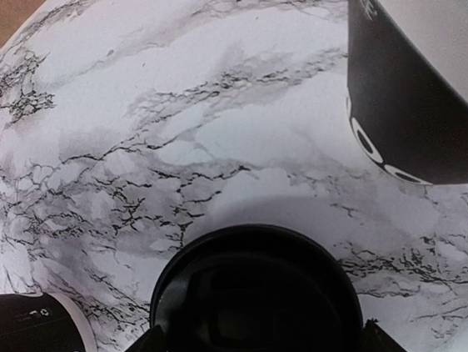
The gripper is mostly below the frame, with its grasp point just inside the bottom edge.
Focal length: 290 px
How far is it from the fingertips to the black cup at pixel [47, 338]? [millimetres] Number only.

109

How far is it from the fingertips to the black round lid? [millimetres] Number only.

15

